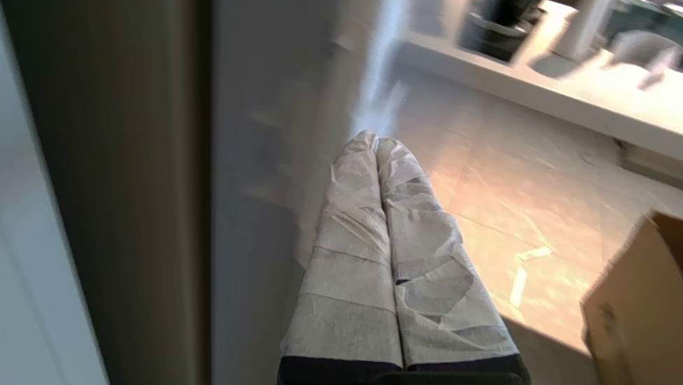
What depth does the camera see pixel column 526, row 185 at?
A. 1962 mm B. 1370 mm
A
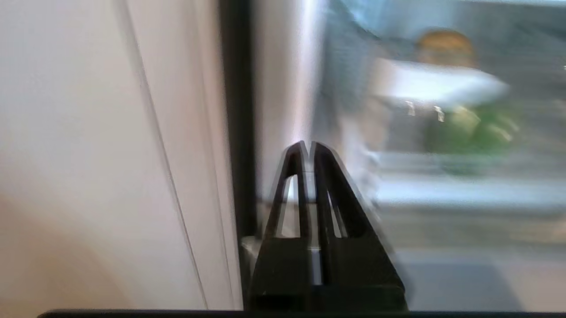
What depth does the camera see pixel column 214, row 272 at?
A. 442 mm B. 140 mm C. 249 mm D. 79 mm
A
